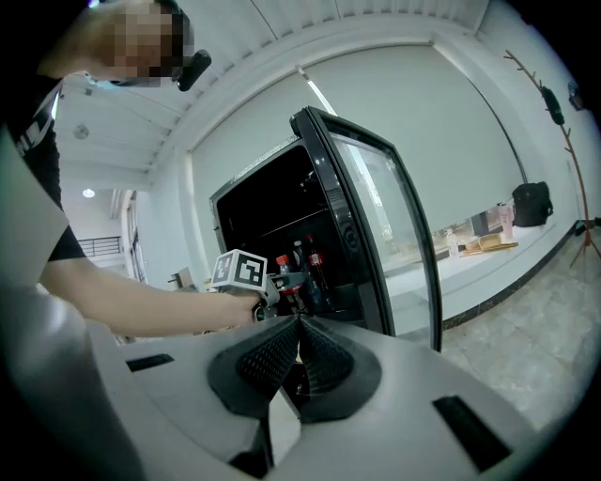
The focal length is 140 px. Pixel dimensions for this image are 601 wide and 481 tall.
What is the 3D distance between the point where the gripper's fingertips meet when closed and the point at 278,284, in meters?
0.185

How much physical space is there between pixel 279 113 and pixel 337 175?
1.409 metres

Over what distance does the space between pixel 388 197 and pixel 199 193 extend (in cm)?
188.7

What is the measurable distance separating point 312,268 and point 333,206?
390 mm

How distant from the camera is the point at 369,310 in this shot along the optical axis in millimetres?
208

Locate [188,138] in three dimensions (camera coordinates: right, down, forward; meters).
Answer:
(-1.532, -1.431, 1.385)

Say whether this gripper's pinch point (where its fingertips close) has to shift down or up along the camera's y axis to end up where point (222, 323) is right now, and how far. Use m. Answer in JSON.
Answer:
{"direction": "down", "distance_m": 0.078}

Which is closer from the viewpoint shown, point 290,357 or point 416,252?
point 290,357

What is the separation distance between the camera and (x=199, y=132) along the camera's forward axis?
1.373 m

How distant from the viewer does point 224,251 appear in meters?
0.399

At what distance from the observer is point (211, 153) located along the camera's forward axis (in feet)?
4.505

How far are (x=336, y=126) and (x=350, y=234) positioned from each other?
236 millimetres

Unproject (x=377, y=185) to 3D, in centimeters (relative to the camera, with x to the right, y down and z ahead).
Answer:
(19.2, -14.2, 31.4)

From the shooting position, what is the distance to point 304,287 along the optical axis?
0.600m

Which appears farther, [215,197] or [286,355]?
[215,197]

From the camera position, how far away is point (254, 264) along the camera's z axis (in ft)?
0.803

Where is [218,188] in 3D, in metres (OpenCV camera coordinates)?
(-0.860, -0.573, 1.328)

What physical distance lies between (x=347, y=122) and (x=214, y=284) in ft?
1.440

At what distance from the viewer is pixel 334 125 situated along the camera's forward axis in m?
0.242

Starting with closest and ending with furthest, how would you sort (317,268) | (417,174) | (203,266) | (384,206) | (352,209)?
(352,209) → (384,206) → (317,268) → (417,174) → (203,266)

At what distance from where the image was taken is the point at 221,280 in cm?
21.9

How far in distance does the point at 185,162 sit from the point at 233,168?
1008 mm

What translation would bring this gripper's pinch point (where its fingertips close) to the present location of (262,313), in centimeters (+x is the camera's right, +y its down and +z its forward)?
(-6.2, 7.8, 13.6)

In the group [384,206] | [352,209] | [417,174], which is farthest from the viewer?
[417,174]

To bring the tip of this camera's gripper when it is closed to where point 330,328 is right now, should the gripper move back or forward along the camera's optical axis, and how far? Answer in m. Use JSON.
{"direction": "back", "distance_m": 0.023}

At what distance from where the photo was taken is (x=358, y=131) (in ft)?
0.920
